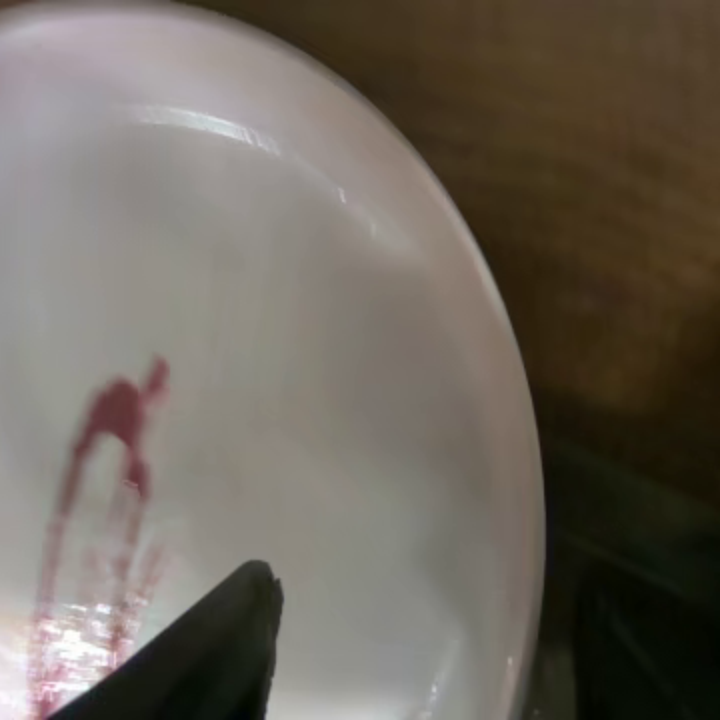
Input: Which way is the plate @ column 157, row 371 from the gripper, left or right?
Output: I'd say left.
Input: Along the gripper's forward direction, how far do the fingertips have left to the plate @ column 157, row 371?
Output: Approx. 0.055 metres.
